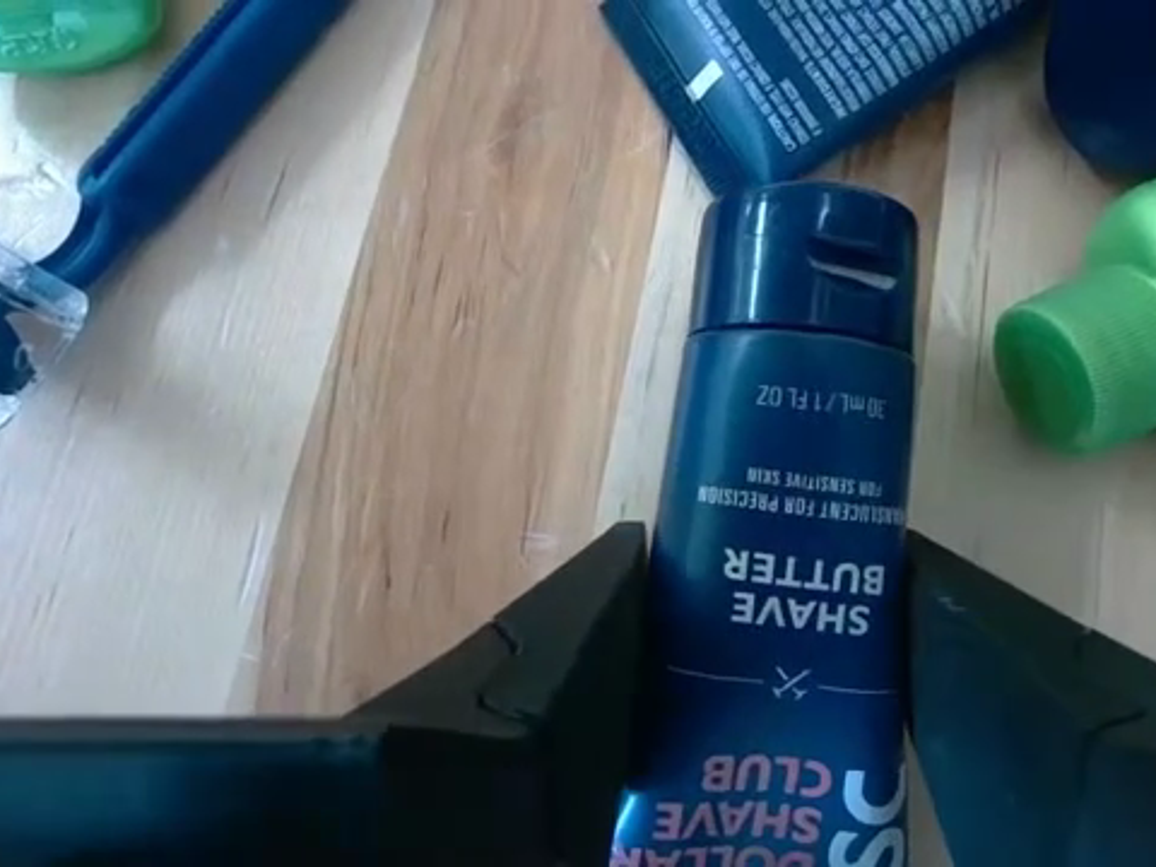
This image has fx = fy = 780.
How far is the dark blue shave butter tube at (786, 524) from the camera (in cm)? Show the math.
True size ≈ 2.8 cm
Endpoints: (655, 522), (905, 527)
Size in the image = sqrt((905 - 655)^2 + (527 - 522)^2) = 250 px
Depth = focal length * true size / size in the image = 780 * 2.8 / 250 = 8.7 cm
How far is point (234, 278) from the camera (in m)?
0.107
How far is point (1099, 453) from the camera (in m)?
0.108
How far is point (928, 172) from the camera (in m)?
0.115
